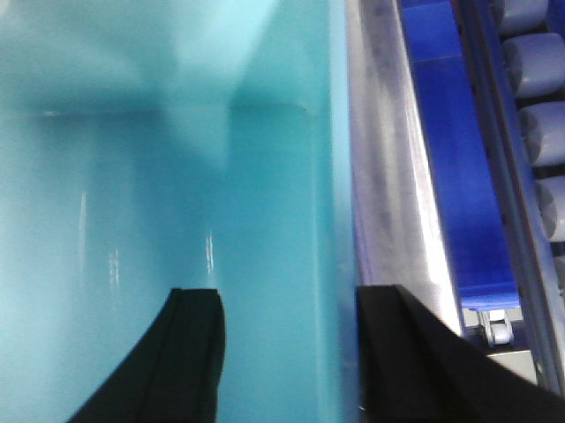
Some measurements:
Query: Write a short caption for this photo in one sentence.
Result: Two dark gripper fingers reach over the edge of a teal container beside a metal rail and a blue surface.
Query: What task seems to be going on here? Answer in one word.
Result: Grasping
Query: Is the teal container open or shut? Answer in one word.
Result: Open
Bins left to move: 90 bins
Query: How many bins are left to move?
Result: 90 bins
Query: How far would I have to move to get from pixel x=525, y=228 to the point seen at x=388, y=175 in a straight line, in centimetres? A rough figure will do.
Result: 7cm or so.
